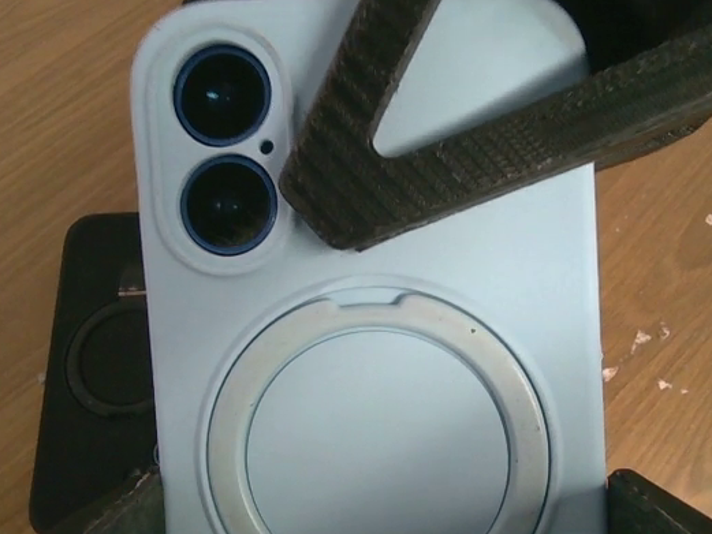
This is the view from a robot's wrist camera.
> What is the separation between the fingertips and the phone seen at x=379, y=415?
21 millimeters
